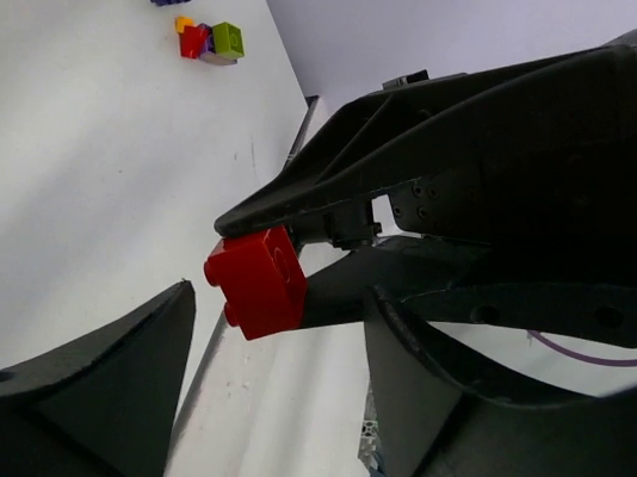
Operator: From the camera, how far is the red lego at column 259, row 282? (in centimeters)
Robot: 14.5 centimeters
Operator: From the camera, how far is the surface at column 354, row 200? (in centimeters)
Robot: 14.3 centimeters
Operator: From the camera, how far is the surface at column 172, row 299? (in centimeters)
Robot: 12.4 centimeters
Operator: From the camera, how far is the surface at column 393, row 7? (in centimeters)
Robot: 71.0 centimeters
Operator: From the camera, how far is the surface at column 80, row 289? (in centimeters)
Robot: 34.2 centimeters
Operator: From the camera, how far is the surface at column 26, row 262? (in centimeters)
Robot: 30.4 centimeters
